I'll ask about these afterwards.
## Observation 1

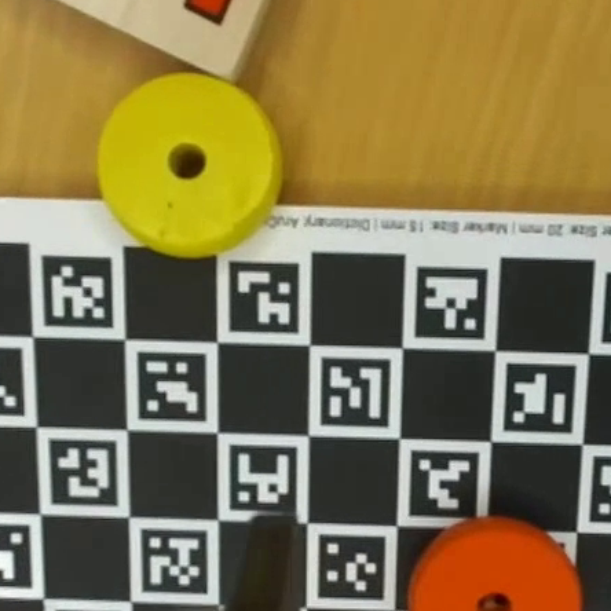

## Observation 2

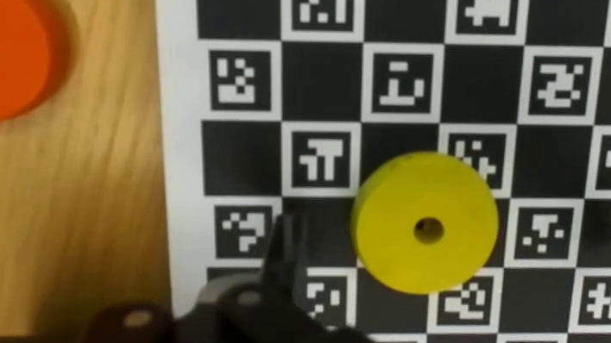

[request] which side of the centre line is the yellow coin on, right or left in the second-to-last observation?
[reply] left
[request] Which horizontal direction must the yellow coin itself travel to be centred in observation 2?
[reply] left
